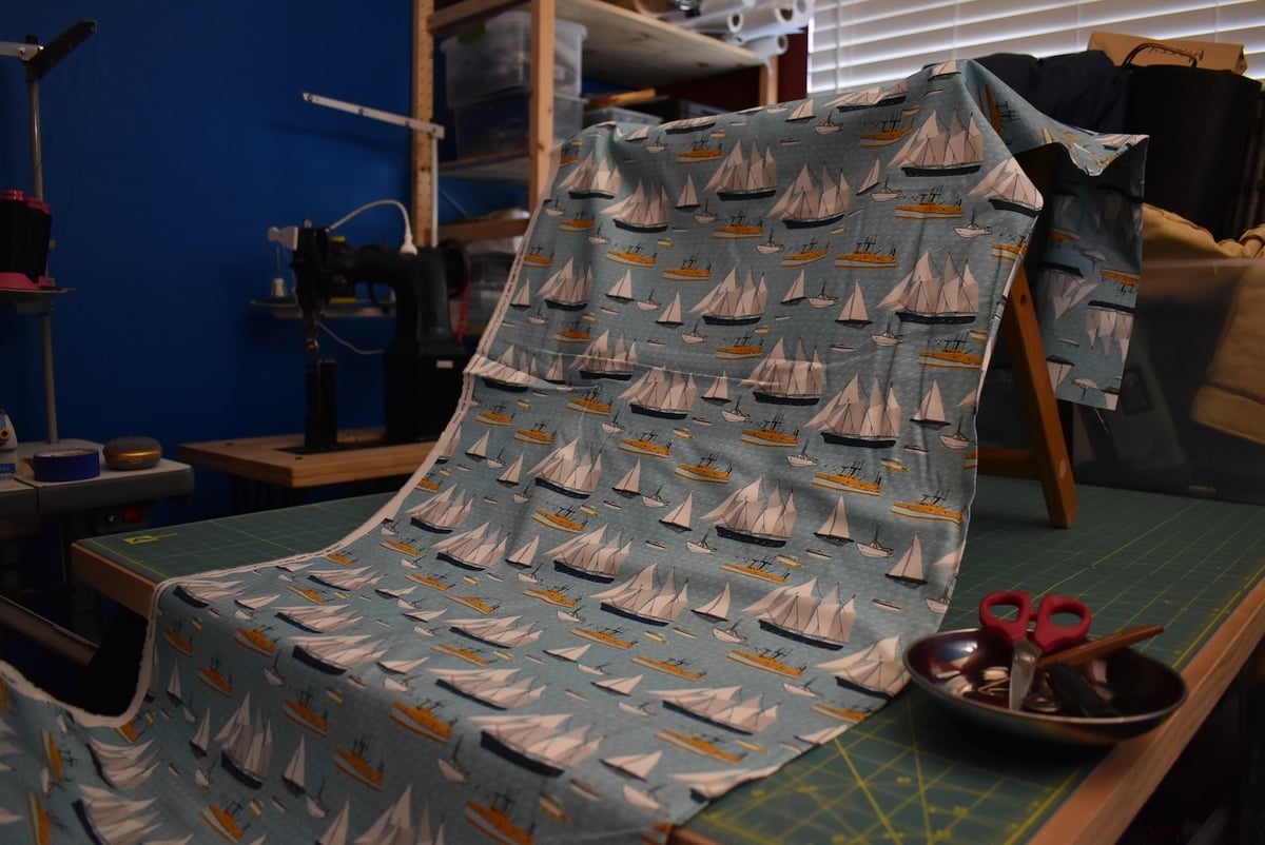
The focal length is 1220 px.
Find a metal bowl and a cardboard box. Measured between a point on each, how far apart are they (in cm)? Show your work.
Metal bowl: pixel (988, 710), depth ≈ 86.3 cm
Cardboard box: pixel (1169, 52), depth ≈ 190.0 cm
Offset in the image plane ≈ 97.5 cm
Depth offset = 190.0 − 86.3 = 103.7 cm
Total distance = √(offset in the image plane² + depth offset²) = √(97.5² + 103.7²) = 142.3 cm
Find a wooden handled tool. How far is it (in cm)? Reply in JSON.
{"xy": [1100, 647], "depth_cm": 93.9}
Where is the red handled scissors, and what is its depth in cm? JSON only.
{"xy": [1036, 636], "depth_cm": 96.8}
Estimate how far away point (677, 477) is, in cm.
128.8
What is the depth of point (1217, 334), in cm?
157.8
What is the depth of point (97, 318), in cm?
193.8
